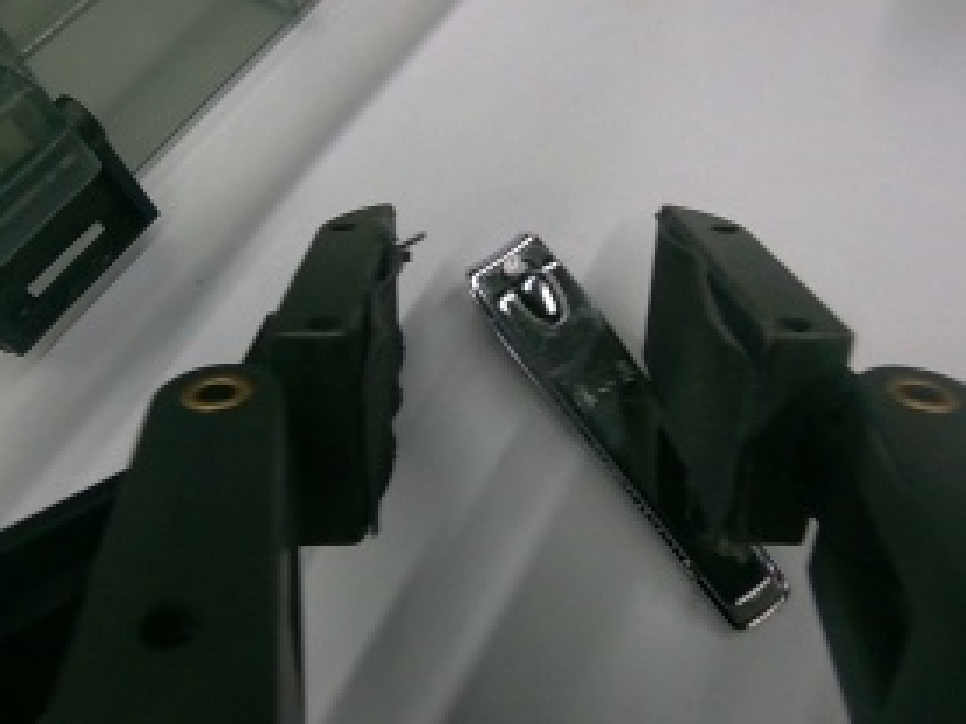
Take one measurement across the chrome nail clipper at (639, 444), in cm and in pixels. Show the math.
Actual span ≈ 5.8 cm
Edges: (495, 252), (766, 613)
Span in the image = √((766 - 495)² + (613 - 252)²) = 451 px
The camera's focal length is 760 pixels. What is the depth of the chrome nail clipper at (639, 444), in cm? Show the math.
Depth = focal length · actual span / span in the image = 760 · 5.8 / 451 = 9.8 cm
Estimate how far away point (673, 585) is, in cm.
9.4
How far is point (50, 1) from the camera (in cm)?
8.7
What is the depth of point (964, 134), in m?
0.13
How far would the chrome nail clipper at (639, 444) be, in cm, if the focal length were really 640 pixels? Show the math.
Depth = focal length · actual span / span in the image = 640 · 5.8 / 451 = 8.2 cm
